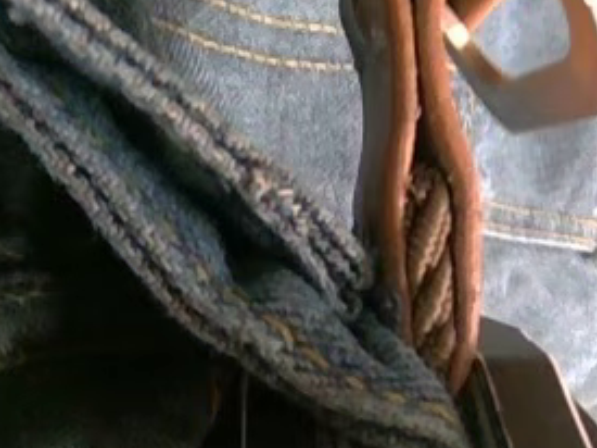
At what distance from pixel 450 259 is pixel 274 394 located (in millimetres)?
20

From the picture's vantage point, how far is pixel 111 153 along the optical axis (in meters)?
0.063

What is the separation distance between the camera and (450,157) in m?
0.074

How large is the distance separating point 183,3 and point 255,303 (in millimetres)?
78

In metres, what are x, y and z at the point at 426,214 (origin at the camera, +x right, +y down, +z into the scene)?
(0.011, -0.001, 0.074)

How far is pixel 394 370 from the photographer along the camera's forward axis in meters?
0.066

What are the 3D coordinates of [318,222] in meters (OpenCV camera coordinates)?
(0.002, 0.000, 0.070)

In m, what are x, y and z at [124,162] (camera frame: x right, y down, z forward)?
(-0.013, -0.004, 0.064)

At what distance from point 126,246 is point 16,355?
1.18 inches

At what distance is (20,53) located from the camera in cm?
6.4

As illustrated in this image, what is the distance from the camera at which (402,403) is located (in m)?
0.064

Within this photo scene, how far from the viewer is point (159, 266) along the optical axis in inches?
2.51

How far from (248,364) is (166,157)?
17mm

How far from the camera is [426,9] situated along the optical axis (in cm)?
7.7

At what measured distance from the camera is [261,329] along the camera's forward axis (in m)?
0.065

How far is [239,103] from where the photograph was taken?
0.144 m
